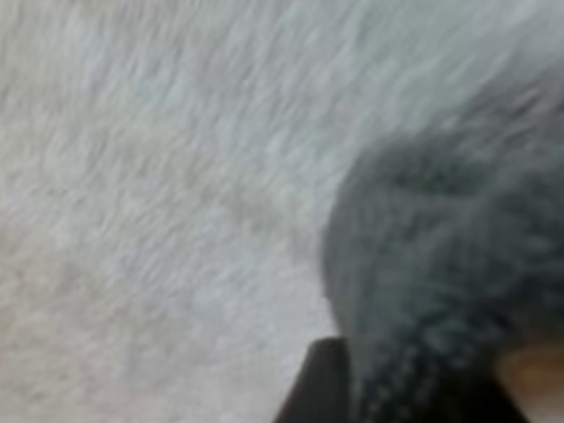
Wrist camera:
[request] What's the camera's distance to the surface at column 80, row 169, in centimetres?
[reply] 29.5
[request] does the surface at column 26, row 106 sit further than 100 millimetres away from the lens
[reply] Yes.
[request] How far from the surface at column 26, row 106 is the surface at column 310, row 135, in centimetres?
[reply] 9.6
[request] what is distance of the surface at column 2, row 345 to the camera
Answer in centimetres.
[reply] 32.2
